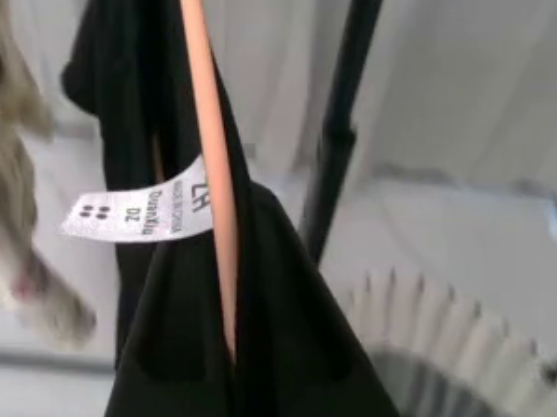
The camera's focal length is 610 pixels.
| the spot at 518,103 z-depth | 128 centimetres |
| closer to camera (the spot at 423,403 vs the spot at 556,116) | The spot at 423,403 |
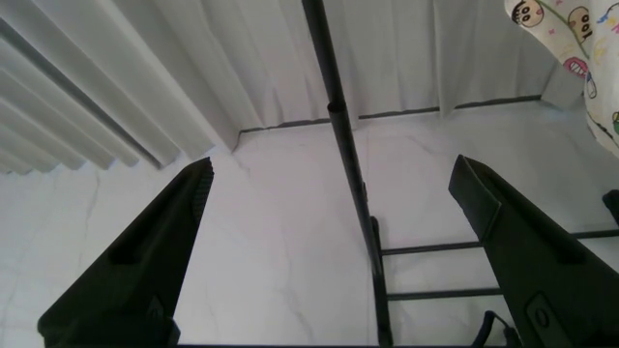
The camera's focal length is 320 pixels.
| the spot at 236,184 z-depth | 135 centimetres |
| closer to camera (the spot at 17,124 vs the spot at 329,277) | The spot at 329,277 |
